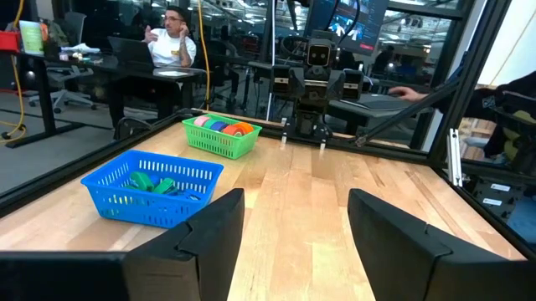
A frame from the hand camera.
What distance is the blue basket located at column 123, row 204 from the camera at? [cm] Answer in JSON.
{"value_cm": 33.4}

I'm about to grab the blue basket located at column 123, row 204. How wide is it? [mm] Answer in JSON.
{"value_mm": 156}

